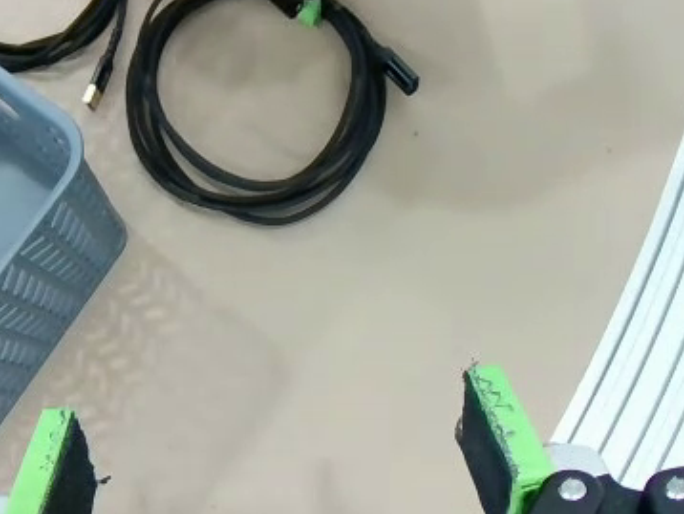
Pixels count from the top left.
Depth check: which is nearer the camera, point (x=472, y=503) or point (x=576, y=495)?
Point (x=576, y=495).
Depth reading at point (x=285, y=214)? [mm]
402 millimeters.
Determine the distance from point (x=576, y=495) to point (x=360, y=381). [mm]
293 millimeters.
